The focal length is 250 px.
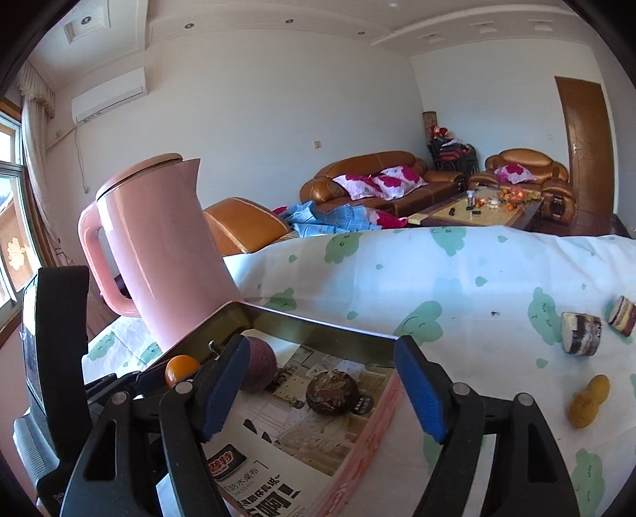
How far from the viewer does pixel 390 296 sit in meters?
0.264

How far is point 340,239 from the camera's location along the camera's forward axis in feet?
1.051

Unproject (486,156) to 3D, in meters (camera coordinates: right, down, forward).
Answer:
(2.701, -1.913, 2.965)

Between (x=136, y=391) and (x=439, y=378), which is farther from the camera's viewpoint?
(x=136, y=391)

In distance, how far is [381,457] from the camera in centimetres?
12.5

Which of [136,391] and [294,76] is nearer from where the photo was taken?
[136,391]

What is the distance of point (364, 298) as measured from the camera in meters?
0.276

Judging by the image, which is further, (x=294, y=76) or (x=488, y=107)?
(x=488, y=107)

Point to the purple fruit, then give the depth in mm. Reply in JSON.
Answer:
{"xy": [260, 368], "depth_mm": 182}

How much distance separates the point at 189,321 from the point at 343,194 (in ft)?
7.483

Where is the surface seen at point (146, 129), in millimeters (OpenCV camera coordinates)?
(-1613, -1339, 1525)

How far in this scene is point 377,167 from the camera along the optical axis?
8.929 feet

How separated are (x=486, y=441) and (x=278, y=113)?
287.1 centimetres

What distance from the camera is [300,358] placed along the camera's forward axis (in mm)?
226

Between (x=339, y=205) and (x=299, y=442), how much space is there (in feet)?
6.979

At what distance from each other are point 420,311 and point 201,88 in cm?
270.5

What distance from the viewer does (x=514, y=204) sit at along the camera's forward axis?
133.6 cm

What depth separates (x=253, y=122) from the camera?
210.7 cm
